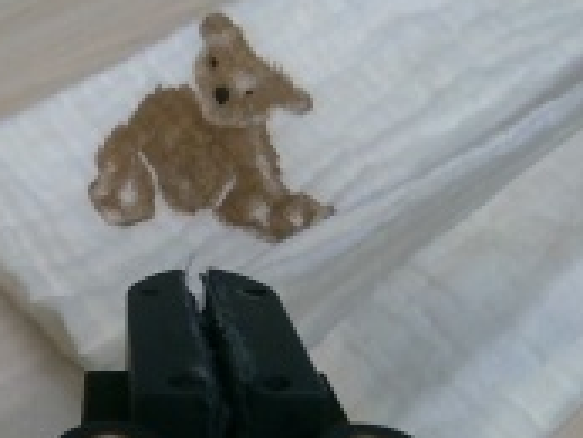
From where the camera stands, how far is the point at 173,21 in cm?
24.0

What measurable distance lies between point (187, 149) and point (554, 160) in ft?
0.36

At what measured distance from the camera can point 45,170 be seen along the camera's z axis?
0.636ft

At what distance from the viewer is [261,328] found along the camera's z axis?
0.09 m

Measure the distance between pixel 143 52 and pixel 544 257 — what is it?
0.423ft

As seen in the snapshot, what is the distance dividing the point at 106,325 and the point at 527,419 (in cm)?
10.2

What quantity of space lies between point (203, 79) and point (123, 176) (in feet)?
0.15

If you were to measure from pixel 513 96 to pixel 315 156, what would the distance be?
0.07 metres

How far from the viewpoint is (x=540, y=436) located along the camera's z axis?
182 mm

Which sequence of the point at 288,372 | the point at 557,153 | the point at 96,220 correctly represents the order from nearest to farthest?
the point at 288,372 → the point at 96,220 → the point at 557,153

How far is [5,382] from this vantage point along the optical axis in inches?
6.16

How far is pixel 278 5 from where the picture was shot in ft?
0.81

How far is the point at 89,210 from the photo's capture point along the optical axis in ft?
0.62

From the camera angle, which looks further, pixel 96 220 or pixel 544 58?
pixel 544 58

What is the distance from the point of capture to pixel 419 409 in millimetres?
178

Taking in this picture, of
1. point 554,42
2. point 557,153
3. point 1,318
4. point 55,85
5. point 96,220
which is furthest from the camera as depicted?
point 554,42

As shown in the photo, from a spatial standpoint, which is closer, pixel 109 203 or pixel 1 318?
pixel 1 318

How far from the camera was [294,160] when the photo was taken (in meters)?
0.21

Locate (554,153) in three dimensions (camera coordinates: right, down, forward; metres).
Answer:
(0.075, -0.018, 0.239)

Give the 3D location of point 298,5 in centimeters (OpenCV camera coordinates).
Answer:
(0.0, -6.9, 24.8)

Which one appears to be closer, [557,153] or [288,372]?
[288,372]

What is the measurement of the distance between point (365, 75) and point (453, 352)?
9.2 cm

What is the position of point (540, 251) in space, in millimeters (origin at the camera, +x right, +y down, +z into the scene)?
(65, 9, 216)
